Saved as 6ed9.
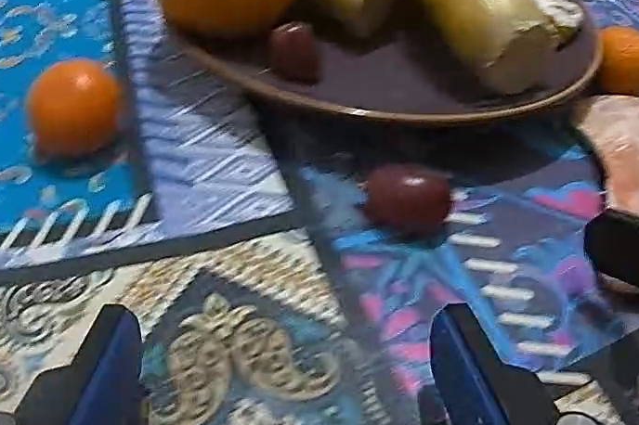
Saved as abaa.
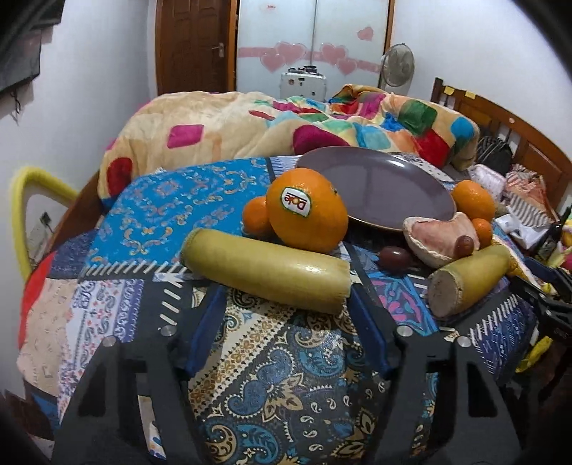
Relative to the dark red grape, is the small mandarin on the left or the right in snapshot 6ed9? Left.
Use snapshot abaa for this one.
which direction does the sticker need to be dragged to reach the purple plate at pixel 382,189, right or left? Right.
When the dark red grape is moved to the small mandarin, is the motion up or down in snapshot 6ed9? Up.
